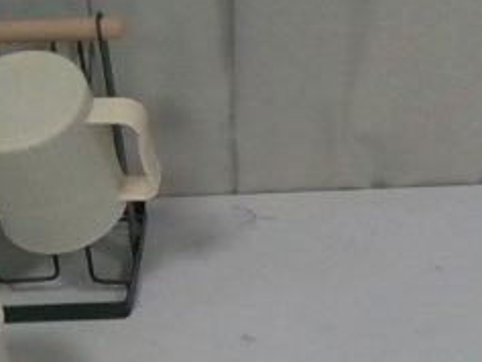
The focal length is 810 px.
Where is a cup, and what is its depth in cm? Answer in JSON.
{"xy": [31, 125], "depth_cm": 42.5}
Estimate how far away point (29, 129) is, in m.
0.424
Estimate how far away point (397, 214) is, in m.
0.625
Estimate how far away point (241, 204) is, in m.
0.639
